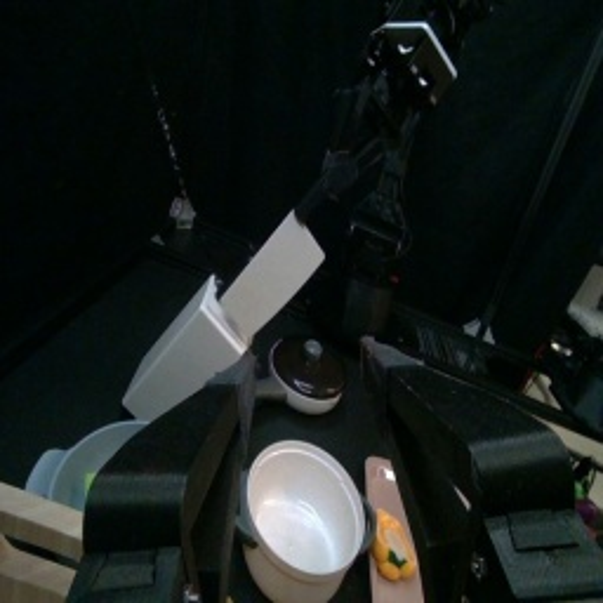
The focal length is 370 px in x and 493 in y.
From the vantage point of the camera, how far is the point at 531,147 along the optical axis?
0.880 meters

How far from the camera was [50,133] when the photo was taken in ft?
1.590

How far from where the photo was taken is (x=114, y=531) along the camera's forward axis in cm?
6.9

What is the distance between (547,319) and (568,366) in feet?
0.576

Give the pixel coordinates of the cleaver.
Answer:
[236,314]

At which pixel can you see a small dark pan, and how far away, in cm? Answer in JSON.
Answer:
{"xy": [309, 368], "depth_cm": 56.3}

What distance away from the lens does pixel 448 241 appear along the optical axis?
3.187ft

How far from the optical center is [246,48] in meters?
0.851

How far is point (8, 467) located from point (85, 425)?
7.6 centimetres

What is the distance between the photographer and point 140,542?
69 mm

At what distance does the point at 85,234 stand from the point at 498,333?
103.0 centimetres

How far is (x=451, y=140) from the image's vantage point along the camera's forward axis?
90.4cm

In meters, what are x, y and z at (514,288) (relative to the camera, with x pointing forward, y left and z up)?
(1.019, -0.589, 0.033)

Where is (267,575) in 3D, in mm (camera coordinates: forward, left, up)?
(330, 32, -183)

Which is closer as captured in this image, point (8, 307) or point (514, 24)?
point (8, 307)

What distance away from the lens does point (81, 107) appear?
1.734 ft

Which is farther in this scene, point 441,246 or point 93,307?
point 441,246

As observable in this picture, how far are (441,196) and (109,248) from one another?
0.768 metres

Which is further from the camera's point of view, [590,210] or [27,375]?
[590,210]
